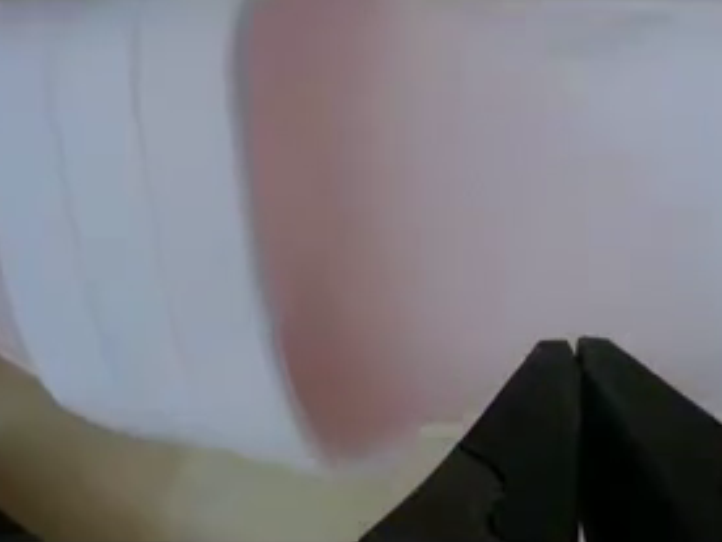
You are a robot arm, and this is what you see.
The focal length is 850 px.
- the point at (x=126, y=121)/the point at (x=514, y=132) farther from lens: the point at (x=514, y=132)
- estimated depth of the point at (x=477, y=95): 0.166 m
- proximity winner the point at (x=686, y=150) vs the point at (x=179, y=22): the point at (x=179, y=22)
